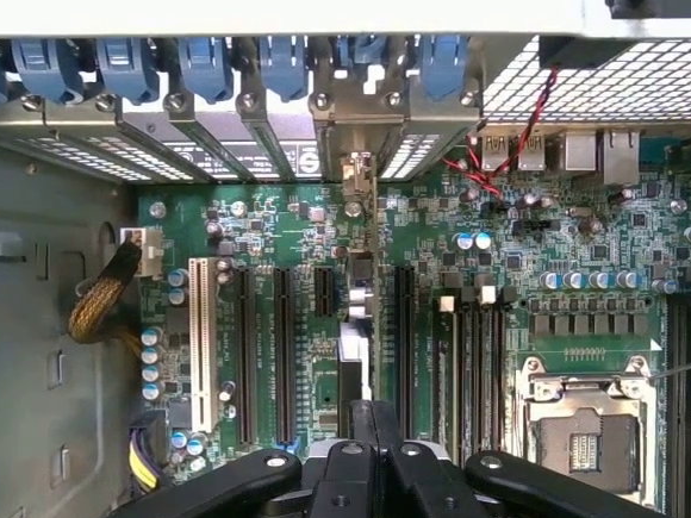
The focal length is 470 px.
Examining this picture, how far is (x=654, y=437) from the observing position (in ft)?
0.808

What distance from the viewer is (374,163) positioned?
18.5 centimetres

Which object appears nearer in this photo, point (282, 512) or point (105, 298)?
point (282, 512)

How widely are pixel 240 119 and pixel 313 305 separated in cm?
12.1

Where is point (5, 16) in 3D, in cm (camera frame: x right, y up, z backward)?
(-6.4, 4.6, -8.8)

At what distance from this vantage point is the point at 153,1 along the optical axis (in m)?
0.089

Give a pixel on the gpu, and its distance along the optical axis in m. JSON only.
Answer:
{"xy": [356, 337], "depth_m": 0.177}

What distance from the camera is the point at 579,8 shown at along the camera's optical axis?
0.300 ft

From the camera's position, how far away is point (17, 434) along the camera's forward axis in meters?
0.156

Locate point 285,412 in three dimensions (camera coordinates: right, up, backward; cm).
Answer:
(-3.0, -7.7, -23.4)

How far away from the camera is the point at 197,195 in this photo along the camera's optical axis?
237 millimetres

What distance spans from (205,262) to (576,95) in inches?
6.76

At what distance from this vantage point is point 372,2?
9.0 centimetres

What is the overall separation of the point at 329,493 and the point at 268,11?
0.094 m

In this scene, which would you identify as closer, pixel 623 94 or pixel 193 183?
pixel 623 94

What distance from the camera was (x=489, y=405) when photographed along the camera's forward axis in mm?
242

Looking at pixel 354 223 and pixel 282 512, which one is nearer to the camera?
pixel 282 512

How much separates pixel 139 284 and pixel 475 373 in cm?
17.8
